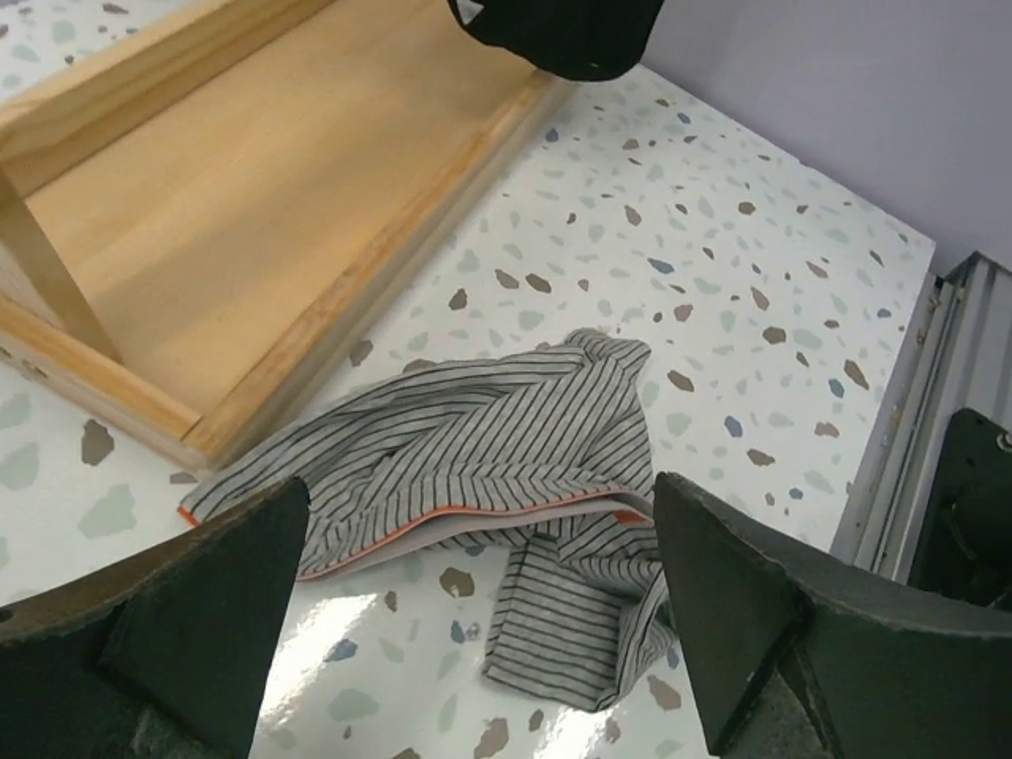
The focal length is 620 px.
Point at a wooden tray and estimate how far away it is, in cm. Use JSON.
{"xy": [226, 188], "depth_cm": 41.3}
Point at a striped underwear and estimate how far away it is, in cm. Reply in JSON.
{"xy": [532, 441], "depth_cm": 33.7}
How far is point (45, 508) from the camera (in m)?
0.296
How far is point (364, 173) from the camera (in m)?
0.449
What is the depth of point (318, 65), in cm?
49.8
